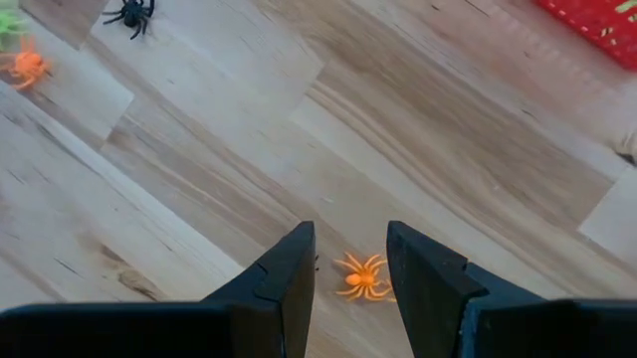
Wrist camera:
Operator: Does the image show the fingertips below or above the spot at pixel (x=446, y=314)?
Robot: above
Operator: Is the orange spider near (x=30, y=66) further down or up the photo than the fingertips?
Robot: up
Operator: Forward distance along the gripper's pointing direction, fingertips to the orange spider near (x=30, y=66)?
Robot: 12.3 cm
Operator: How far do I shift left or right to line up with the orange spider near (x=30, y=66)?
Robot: left by 20.1 cm
